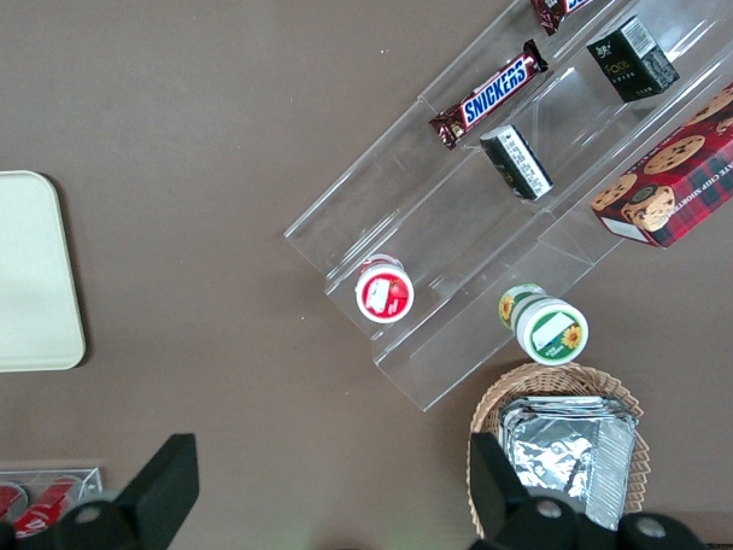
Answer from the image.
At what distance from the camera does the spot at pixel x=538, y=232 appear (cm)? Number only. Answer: 52.1
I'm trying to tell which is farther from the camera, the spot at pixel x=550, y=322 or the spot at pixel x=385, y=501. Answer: spot at pixel x=385, y=501
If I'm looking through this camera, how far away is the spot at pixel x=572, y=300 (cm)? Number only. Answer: 62.0
